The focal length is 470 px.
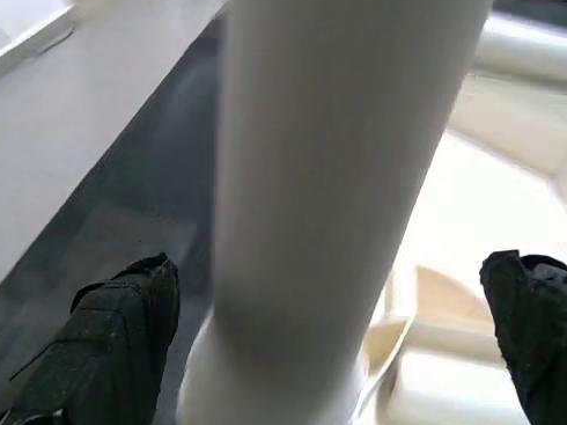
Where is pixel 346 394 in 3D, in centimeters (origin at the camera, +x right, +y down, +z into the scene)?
(1.5, 4.3, 11.0)

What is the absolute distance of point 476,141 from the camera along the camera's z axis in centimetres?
30.4

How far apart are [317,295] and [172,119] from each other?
0.823 ft

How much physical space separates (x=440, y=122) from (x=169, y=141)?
24.1 centimetres

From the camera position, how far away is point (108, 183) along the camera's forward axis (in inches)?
10.08

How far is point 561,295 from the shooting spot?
0.077 metres

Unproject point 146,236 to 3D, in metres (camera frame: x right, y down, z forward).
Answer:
(-0.067, 0.012, 0.228)

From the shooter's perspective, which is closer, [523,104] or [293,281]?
[293,281]

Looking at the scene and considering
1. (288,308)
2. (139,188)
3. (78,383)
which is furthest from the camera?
(139,188)

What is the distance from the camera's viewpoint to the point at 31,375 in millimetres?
64

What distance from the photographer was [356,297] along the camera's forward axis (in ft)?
0.284

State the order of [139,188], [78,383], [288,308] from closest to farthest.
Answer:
[78,383]
[288,308]
[139,188]

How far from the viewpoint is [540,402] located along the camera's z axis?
78 millimetres

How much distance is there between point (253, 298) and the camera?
88 mm

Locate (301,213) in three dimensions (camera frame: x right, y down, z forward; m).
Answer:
(0.003, 0.000, 0.073)

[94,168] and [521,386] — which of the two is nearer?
[521,386]

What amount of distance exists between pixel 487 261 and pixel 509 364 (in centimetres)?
2.1

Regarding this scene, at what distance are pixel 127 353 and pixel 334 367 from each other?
0.044 metres

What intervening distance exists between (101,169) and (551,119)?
0.931 ft

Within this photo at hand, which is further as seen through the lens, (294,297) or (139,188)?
(139,188)

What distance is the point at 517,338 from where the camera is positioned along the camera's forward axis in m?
0.085

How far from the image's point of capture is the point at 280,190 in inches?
2.85
